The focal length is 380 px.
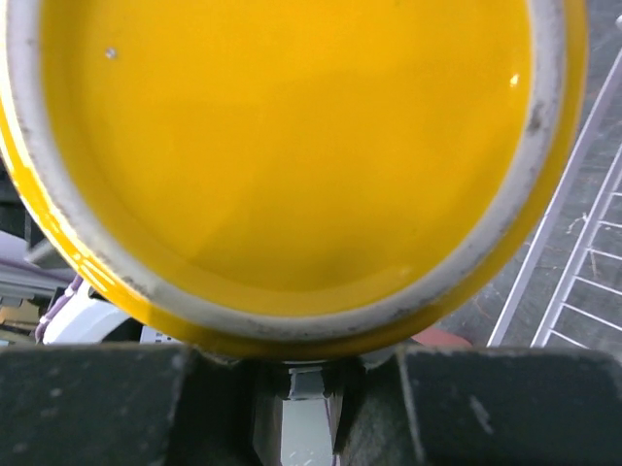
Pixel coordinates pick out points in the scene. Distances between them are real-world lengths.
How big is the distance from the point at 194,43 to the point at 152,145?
1.8cm

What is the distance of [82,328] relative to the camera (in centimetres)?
39.1

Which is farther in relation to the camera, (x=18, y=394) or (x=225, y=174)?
(x=225, y=174)

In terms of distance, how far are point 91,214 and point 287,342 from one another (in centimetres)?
3.8

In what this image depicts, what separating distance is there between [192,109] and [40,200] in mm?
29

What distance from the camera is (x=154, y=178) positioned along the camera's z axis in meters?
0.064

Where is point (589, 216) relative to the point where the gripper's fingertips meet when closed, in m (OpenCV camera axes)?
(0.275, -0.035, 0.218)

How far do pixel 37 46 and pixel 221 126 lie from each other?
0.032 metres

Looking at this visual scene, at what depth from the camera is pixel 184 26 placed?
2.42 inches

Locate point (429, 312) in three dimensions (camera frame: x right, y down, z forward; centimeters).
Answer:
(2.0, 1.3, 6.3)

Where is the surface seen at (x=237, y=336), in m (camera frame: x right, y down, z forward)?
(-0.012, 0.016, 0.061)

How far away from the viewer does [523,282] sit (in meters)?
0.417

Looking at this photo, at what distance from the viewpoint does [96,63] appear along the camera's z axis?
0.208ft

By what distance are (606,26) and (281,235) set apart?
1.727 ft

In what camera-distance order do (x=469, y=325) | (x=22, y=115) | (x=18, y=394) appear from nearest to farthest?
(x=18, y=394) → (x=22, y=115) → (x=469, y=325)

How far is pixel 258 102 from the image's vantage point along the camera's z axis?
2.42 inches

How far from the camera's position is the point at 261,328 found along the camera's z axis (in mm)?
61

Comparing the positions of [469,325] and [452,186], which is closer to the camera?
[452,186]

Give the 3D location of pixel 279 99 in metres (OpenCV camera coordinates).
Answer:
(-0.005, -0.022, 0.061)

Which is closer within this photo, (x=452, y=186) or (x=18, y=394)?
(x=18, y=394)

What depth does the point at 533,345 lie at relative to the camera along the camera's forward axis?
0.391 m

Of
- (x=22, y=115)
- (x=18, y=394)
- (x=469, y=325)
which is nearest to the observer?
(x=18, y=394)

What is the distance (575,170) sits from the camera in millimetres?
393

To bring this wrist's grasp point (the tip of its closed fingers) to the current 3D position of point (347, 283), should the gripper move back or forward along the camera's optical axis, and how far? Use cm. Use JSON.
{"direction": "back", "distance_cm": 8.5}

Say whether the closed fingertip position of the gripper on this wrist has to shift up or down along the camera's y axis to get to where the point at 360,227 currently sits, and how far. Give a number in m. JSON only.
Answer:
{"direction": "up", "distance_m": 0.018}

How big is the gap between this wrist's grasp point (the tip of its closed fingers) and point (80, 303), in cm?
30.8
